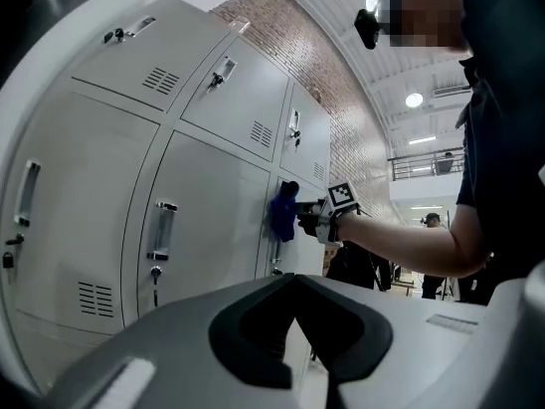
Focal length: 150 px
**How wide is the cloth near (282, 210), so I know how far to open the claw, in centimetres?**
7.5 cm.

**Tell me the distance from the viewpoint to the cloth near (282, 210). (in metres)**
0.408 m.

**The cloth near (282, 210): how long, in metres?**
0.169 m.

